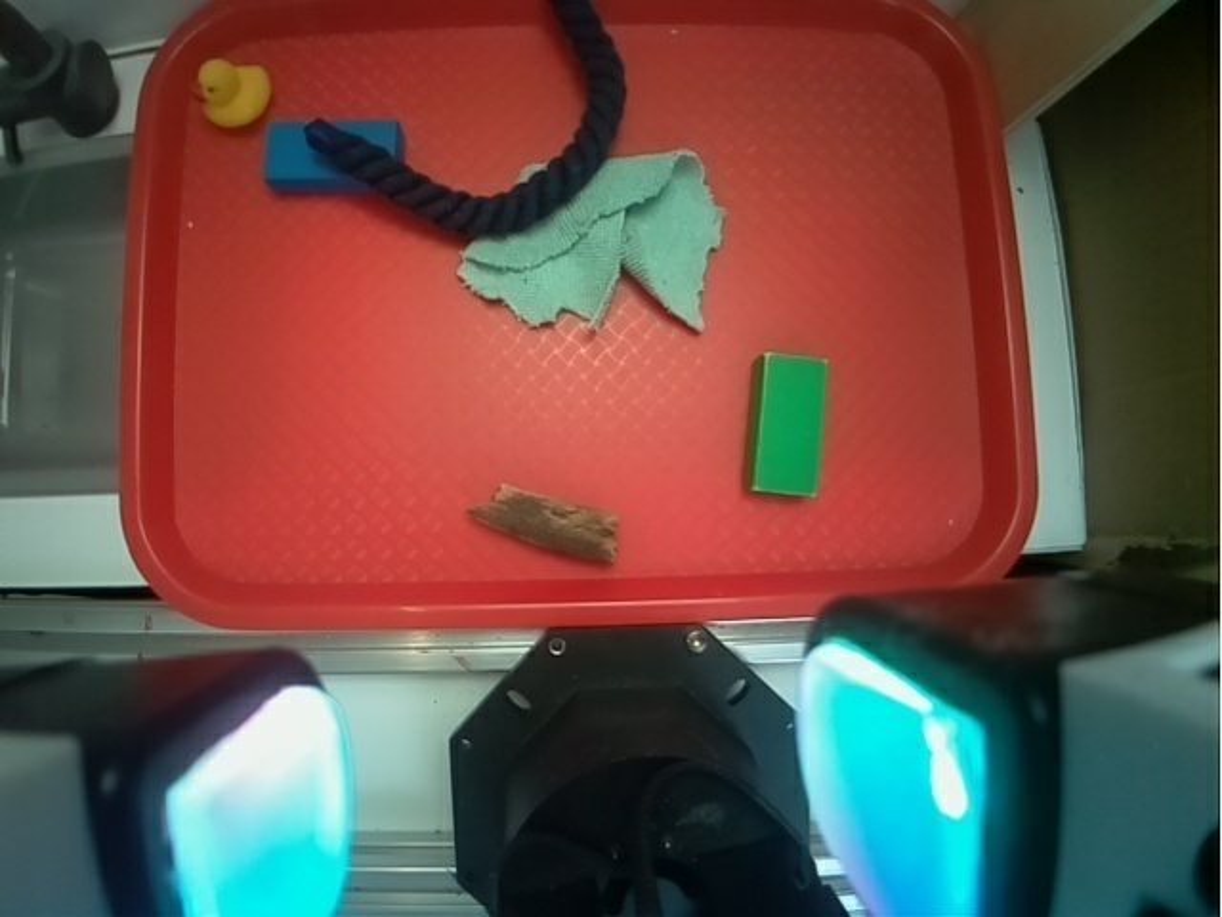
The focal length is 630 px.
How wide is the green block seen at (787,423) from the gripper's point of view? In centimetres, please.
Around 3.3 cm

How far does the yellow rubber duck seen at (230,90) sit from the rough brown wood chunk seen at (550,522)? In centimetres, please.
Around 24.5 cm

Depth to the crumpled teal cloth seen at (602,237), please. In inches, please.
Around 11.1 in

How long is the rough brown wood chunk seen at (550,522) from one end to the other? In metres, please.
Around 0.063 m

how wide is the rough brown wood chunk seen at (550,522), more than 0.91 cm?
Yes

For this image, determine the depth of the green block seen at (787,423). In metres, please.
Around 0.279 m

